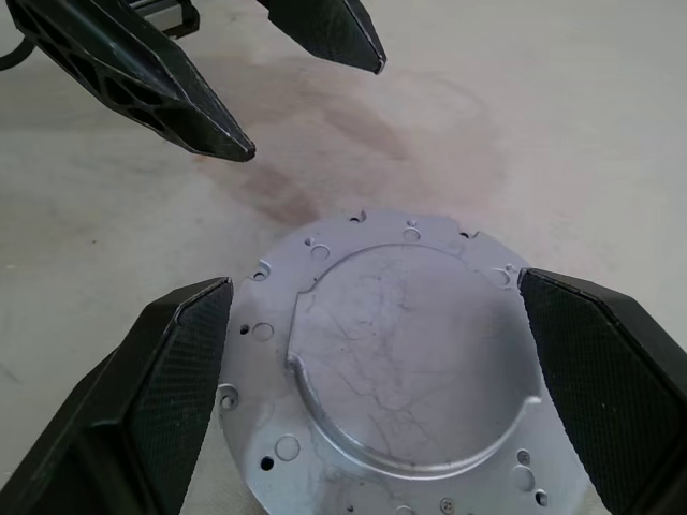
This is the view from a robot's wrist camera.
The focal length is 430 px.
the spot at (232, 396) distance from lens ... 9.1 centimeters
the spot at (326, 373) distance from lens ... 8.8 centimeters
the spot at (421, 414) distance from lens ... 8.5 centimeters
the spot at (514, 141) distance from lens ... 19.7 centimeters
